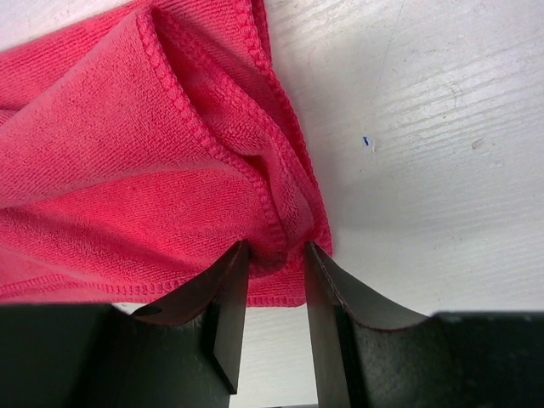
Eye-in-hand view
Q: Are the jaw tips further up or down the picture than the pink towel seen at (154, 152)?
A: The jaw tips are further down in the picture.
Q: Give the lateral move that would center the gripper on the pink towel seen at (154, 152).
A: Compared with the fingertips, the pink towel seen at (154, 152) sits off to the side by 4.2 centimeters left.
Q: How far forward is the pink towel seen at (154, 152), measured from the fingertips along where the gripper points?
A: Moving straight along its axis, the tool tip reaches the level of the pink towel seen at (154, 152) after 0.9 centimeters.
